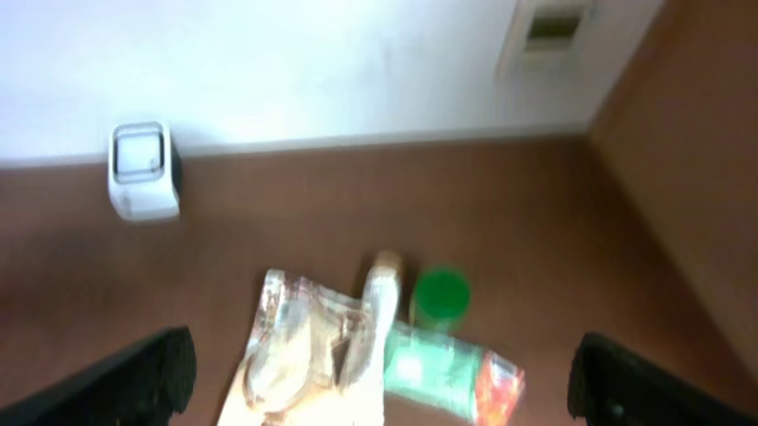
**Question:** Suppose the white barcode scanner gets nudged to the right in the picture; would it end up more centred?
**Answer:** yes

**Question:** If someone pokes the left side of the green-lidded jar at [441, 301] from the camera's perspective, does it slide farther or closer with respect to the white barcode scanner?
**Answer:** farther

